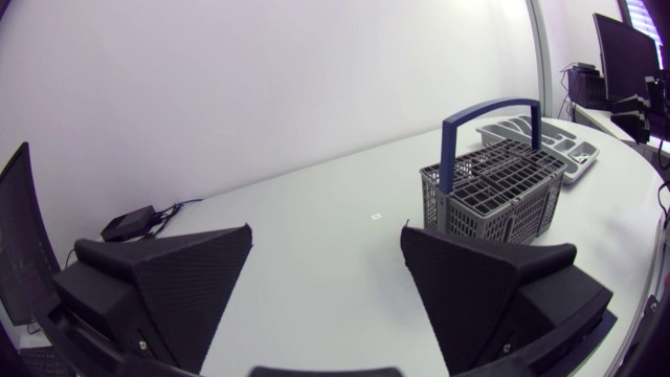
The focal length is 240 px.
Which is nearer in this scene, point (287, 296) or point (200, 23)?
point (287, 296)

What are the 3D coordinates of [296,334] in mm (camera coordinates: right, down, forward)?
(-37, 213, 256)

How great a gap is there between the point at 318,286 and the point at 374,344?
0.131m

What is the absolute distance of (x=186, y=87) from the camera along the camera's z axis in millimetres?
620

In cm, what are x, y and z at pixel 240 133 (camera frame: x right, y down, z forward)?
(-27.0, -11.9, 71.4)

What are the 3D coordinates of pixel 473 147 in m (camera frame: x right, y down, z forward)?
(0.454, -0.073, 0.623)

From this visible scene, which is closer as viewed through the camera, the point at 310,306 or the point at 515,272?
the point at 515,272

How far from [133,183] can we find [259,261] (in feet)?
2.144

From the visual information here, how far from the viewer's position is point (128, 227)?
0.571 m

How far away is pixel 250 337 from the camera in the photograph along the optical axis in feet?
0.843

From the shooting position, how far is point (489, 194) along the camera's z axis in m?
0.231

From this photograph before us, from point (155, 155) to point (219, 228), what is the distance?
1.272 ft

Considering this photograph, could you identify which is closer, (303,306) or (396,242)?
(303,306)

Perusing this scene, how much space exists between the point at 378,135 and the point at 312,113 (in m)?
0.250

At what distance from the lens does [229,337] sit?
10.15 inches

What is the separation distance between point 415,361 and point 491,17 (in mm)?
1304

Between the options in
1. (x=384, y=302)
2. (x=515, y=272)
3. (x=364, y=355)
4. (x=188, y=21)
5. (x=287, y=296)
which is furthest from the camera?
(x=188, y=21)

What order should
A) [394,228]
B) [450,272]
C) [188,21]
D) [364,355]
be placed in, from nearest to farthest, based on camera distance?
[450,272] < [364,355] < [394,228] < [188,21]

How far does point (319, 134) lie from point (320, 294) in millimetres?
551

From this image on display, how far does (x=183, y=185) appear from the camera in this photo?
723 mm

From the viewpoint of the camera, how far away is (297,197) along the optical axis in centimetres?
61.3

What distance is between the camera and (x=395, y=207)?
1.542ft

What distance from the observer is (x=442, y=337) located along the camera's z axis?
0.060m
